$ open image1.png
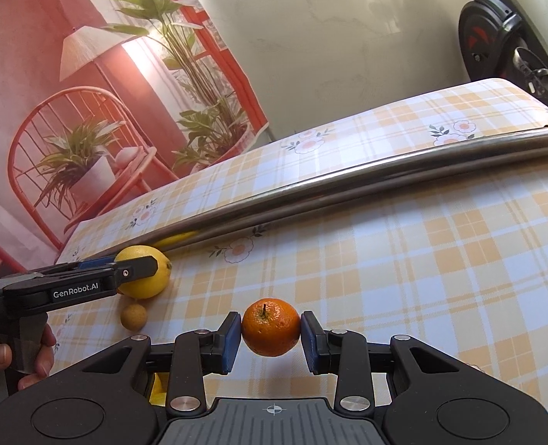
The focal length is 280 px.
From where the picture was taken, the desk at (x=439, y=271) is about 0.168 m away.
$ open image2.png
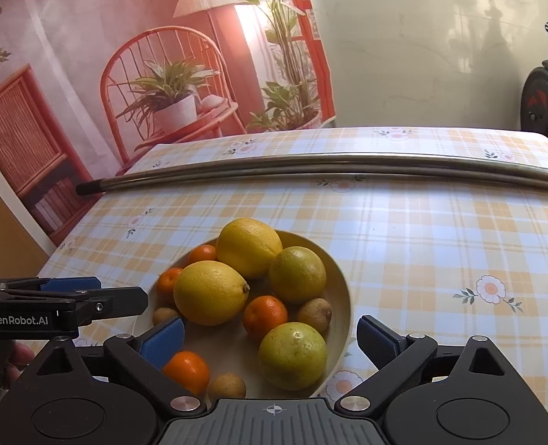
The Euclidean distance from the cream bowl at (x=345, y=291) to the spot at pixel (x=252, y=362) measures 0.092 m.
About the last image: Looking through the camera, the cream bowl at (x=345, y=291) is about 0.214 m away.
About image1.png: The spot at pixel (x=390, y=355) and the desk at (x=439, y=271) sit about 0.114 m from each other.
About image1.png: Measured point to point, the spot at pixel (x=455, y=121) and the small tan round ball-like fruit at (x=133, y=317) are 0.396 m apart.
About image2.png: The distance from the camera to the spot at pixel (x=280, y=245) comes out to 0.256 m.
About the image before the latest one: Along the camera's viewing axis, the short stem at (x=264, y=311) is 0.129 m out.
